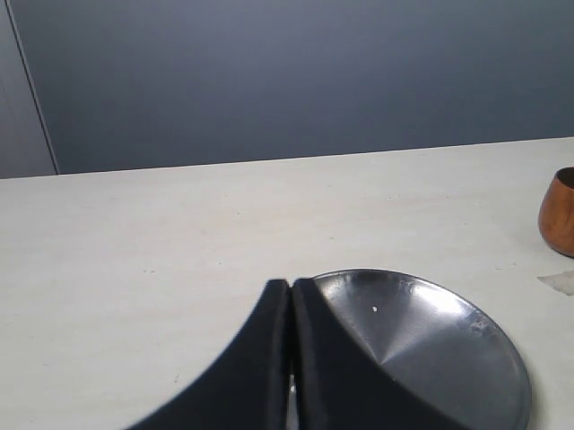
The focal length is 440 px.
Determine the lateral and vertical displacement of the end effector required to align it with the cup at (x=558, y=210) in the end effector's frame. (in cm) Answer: 27.3 centimetres right, then 10.1 centimetres down
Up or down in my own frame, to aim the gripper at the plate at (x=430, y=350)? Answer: down
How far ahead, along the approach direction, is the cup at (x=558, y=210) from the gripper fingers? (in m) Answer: 0.315 metres
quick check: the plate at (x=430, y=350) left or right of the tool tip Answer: right
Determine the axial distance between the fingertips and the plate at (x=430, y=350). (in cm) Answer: 18.1 centimetres
